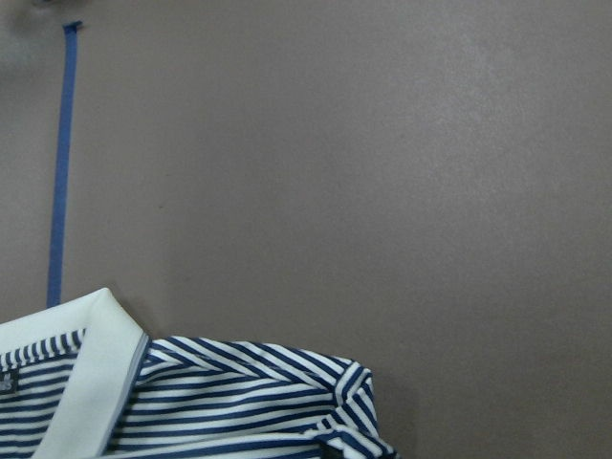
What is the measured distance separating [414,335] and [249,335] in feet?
0.282

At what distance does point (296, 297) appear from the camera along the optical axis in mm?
236

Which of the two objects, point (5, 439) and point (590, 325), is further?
point (5, 439)

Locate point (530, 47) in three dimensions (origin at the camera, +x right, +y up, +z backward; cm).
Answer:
(12.4, 10.1, -24.5)

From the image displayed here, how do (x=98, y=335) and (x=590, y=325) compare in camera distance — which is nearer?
(x=590, y=325)

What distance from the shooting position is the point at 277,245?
24.6cm

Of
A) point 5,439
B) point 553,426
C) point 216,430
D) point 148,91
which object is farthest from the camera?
point 148,91

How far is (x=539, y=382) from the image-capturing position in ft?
0.656

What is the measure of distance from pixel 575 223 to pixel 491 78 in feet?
0.297

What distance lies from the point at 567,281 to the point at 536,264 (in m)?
0.015

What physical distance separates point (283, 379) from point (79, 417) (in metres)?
0.117

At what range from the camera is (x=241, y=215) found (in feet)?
0.841

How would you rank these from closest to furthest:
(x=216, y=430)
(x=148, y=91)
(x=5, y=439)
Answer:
(x=216, y=430) → (x=5, y=439) → (x=148, y=91)

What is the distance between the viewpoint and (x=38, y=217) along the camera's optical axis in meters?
0.289

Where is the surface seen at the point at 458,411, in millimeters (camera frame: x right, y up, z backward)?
(70, -85, -204)

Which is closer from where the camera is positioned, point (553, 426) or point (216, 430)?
point (553, 426)

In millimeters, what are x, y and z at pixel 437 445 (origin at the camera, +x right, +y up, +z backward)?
(60, -99, -202)

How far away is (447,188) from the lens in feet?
0.767

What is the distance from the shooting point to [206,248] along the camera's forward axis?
25.6 cm

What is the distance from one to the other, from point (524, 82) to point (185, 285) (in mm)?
219

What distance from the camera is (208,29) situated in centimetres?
30.2

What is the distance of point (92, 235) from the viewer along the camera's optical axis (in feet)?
0.904
